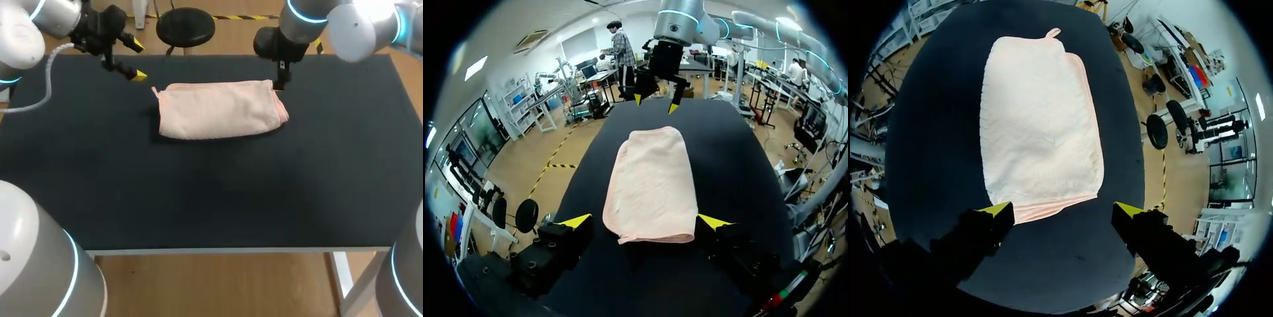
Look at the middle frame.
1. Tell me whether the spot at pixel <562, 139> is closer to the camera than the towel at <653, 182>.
No.
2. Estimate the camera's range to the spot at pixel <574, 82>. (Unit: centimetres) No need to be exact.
217 centimetres or so.
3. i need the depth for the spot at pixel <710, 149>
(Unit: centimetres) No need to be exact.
I'd say 42 centimetres.
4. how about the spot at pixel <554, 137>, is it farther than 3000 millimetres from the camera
No.
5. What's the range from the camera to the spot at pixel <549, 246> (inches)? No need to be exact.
Depth: 2 inches.
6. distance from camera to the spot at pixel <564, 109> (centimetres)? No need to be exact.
Approximately 266 centimetres.
